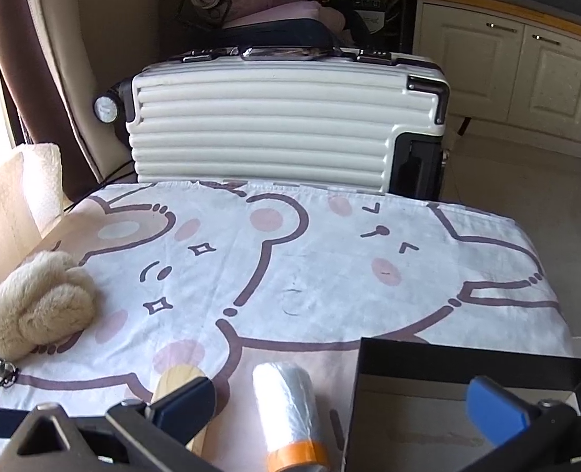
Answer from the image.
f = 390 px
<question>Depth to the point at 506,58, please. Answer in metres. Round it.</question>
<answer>roughly 1.08 m</answer>
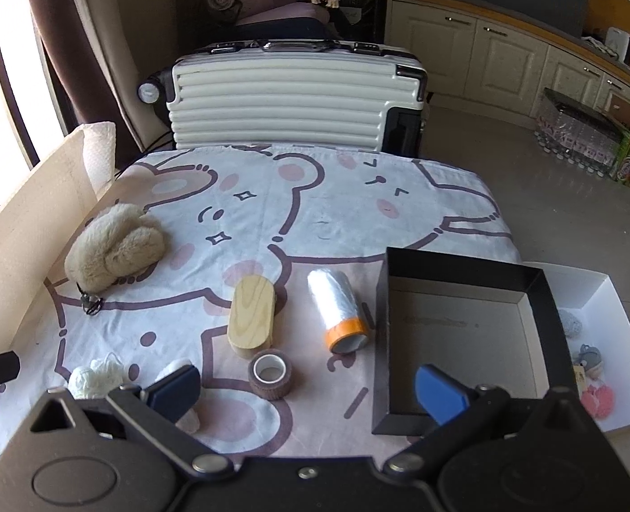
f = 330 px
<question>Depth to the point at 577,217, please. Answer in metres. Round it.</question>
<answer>roughly 0.84 m</answer>
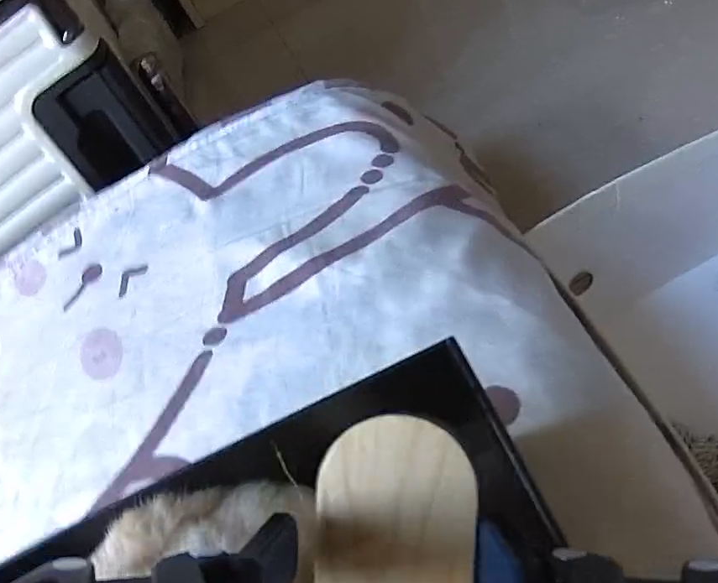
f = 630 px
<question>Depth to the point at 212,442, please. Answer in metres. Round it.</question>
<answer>roughly 0.27 m</answer>
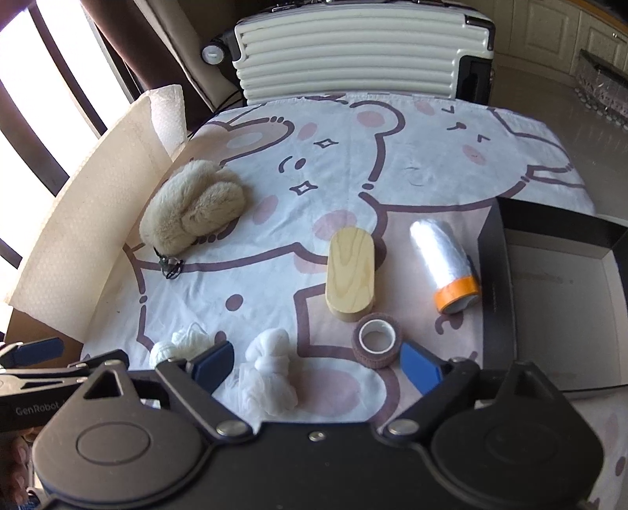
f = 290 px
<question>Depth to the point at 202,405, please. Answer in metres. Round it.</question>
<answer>roughly 0.06 m</answer>
